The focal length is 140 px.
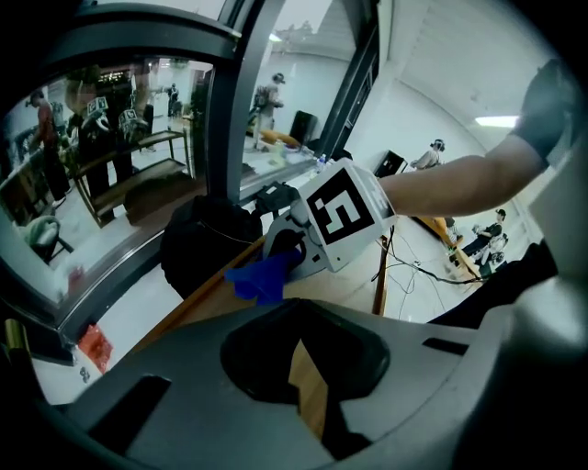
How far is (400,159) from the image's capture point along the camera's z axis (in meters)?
2.253

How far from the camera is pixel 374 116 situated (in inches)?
73.47

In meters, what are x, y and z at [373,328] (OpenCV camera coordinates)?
(0.037, 0.046, 0.054)

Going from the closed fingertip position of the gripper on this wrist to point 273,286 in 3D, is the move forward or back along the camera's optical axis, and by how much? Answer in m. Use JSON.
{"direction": "forward", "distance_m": 0.057}

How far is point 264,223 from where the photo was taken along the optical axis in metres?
0.702

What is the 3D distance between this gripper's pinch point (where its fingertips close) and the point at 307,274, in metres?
0.074

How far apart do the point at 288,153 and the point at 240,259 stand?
1586mm

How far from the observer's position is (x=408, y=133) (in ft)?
6.240

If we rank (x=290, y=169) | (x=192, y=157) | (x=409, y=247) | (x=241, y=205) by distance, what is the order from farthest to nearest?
(x=409, y=247), (x=290, y=169), (x=241, y=205), (x=192, y=157)

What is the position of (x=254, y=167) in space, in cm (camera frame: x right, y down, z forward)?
(-34.0, -52.6, 103.1)

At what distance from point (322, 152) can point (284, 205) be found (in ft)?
4.527

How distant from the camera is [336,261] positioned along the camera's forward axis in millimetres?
126

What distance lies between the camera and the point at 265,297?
0.516 ft

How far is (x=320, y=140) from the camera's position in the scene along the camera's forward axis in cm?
166.0

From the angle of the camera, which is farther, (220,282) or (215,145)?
(215,145)

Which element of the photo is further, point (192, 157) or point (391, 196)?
point (192, 157)

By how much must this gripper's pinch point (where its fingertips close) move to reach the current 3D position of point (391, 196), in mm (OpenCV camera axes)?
(123, -103, 57)

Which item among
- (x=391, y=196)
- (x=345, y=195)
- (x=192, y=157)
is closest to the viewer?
(x=345, y=195)

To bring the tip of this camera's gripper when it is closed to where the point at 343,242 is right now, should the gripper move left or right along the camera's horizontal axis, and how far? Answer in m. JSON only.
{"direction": "right", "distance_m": 0.032}

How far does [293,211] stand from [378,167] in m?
3.263

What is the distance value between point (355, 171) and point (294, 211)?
75mm

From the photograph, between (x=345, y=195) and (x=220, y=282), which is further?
(x=220, y=282)

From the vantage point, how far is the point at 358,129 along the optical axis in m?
2.086

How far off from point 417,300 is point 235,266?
185.0 cm

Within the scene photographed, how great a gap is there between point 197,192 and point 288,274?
0.591 m

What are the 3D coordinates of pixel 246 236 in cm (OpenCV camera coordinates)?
(-20.8, 1.6, 55.1)

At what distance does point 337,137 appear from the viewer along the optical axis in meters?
1.579
